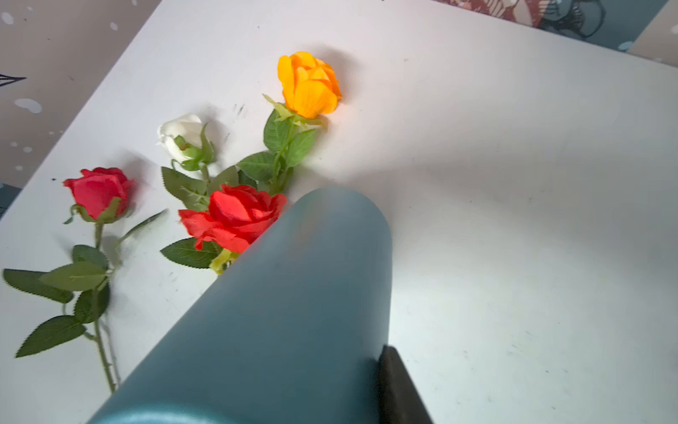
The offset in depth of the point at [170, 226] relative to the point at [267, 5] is -5.1 centimeters.
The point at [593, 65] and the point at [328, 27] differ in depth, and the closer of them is the point at [593, 65].
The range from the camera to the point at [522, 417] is 22.3 centimeters.
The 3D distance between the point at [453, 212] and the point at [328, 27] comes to 26.4 centimeters.
